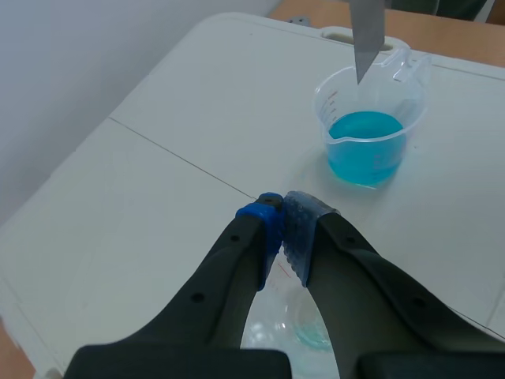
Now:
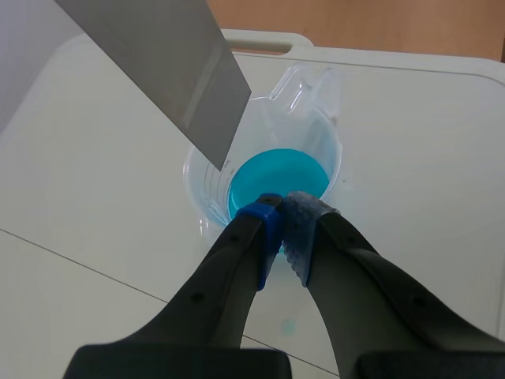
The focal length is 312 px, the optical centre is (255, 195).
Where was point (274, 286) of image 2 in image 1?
[345, 207]
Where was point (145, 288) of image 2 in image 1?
[244, 192]
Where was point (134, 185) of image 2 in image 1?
[248, 122]
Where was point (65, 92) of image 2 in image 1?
[202, 50]
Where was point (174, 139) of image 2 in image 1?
[286, 96]
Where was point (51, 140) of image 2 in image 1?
[187, 81]
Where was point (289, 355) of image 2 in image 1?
hidden
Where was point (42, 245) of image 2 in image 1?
[168, 151]
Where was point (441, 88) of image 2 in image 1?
out of view
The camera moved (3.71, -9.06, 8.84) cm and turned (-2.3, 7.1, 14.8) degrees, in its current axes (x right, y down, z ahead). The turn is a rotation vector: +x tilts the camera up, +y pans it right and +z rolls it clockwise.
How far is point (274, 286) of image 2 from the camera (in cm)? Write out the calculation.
Match in image 1: (345, 207)
Lens distortion: small
Corrected for the turn = (345, 207) rotated by (2.3, -7.1, -14.8) degrees = (303, 177)
Shift in y = 177 − 286 = -109 px
Pixels from centre = 177 − 195 = -18 px
Depth = (focal length × move down − pixels from centre × move ahead) / shift = (312 × (-9.06) − (-18) × 8.84) / (-109) = (-2826.72 − (-159.12)) / (-109) = -2667.6 / (-109) = 24.5 cm
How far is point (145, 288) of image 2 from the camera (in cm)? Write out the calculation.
Match in image 1: (244, 192)
Lens distortion: small
Corrected for the turn = (244, 192) rotated by (2.3, -7.1, -14.8) degrees = (203, 187)
Shift in y = 187 − 288 = -101 px
Pixels from centre = 187 − 195 = -8 px
Depth = (focal length × move down − pixels from centre × move ahead) / shift = (312 × (-9.06) − (-8) × 8.84) / (-101) = (-2826.72 − (-70.72)) / (-101) = -2756 / (-101) = 27.3 cm
